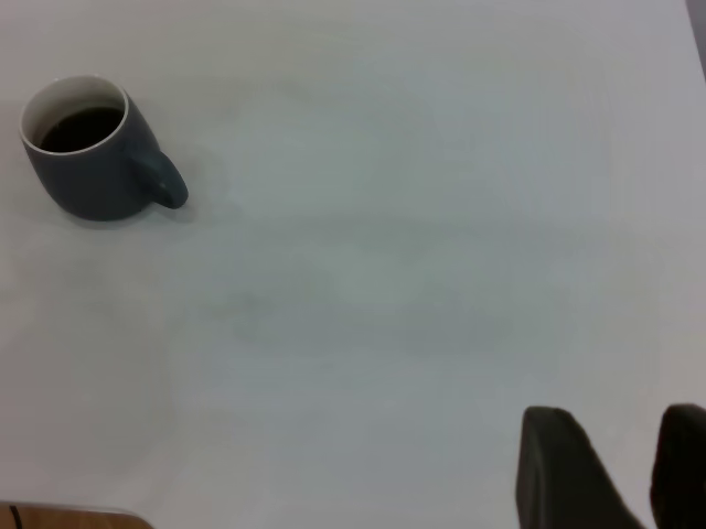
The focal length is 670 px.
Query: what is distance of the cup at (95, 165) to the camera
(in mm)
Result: approximately 506 mm
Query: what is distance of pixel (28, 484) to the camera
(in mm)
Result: approximately 460 mm
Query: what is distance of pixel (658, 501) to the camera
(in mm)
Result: approximately 127 mm
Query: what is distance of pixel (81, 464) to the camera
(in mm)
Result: approximately 466 mm
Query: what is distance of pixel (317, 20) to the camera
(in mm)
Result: approximately 691 mm
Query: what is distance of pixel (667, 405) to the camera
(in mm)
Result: approximately 485 mm
